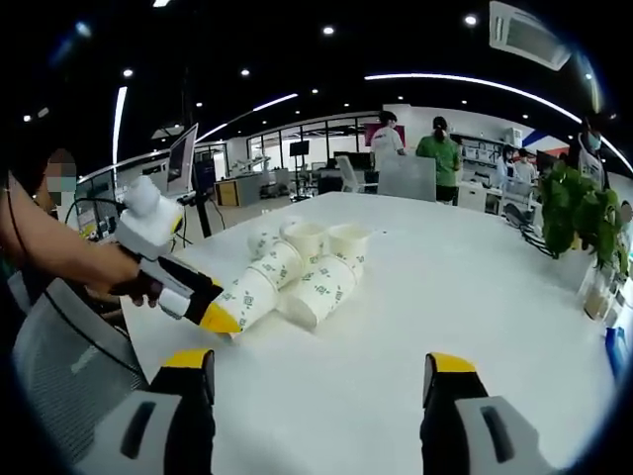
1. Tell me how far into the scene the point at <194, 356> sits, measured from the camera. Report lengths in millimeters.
Approximately 79 mm
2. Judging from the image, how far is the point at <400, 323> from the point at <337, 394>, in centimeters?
Approximately 13.2 cm
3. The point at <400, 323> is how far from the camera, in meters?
Approximately 0.256 m
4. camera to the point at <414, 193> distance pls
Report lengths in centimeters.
Approximately 138.5 cm
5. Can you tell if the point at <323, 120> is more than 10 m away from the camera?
No
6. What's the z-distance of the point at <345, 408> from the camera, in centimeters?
Approximately 15.7 cm
